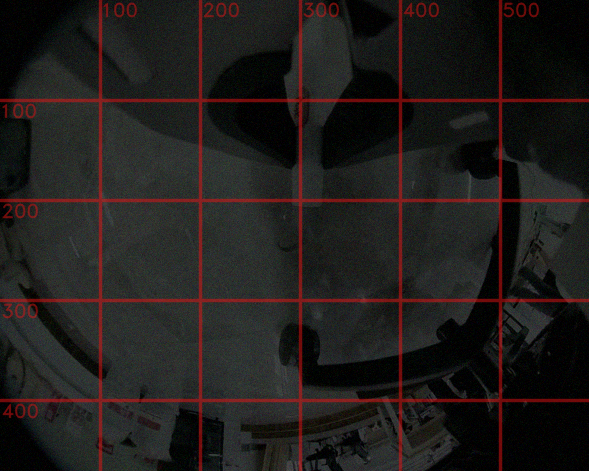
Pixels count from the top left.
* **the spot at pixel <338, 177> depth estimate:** 15 cm
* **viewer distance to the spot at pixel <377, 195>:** 16 cm
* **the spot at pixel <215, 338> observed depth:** 22 cm
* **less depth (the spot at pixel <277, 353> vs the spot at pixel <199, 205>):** the spot at pixel <199, 205>
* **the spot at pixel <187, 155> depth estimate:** 12 cm
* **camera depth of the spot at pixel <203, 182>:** 14 cm
